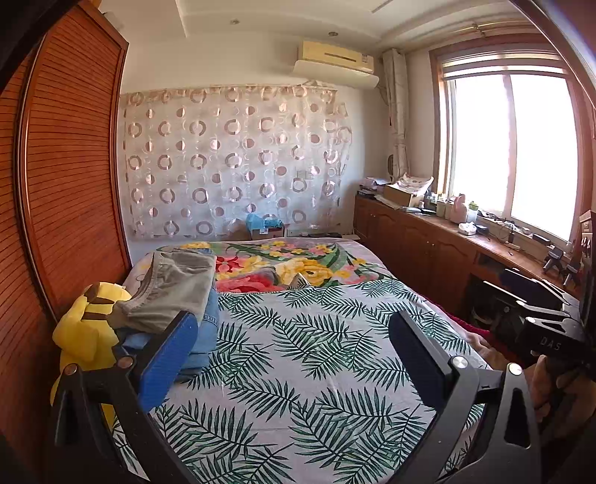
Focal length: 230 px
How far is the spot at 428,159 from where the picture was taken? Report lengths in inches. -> 69.6
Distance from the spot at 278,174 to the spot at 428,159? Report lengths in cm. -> 144.5
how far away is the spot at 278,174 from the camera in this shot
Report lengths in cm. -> 206.4
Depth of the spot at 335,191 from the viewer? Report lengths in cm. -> 225.7
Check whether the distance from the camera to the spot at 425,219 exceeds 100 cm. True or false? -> True.
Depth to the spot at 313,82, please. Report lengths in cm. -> 178.2
